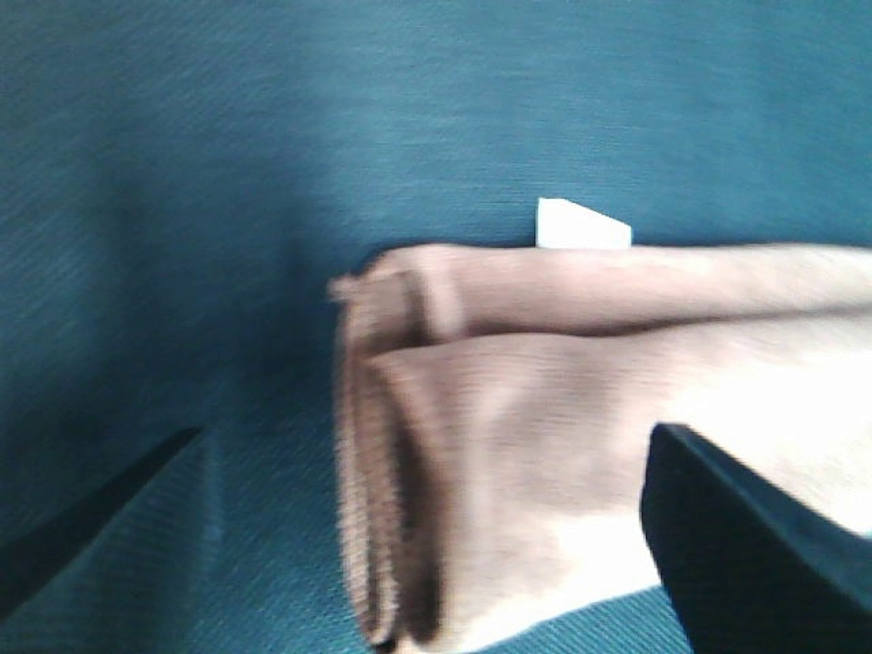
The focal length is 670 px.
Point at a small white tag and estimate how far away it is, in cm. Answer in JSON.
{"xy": [583, 225], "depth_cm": 19.1}
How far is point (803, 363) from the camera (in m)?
0.214
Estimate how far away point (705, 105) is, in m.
0.213
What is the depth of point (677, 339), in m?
0.197
